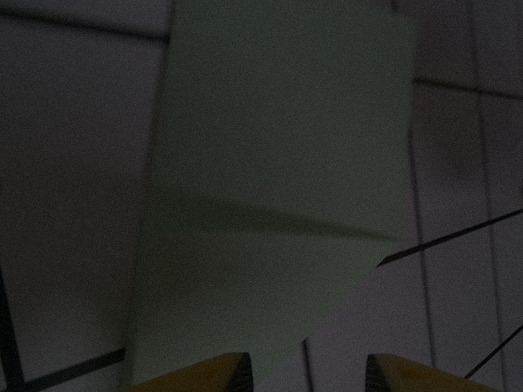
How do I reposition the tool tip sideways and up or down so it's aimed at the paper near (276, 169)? 1.3 cm to the left, 2.3 cm up.
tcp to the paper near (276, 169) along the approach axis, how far 8.7 cm.
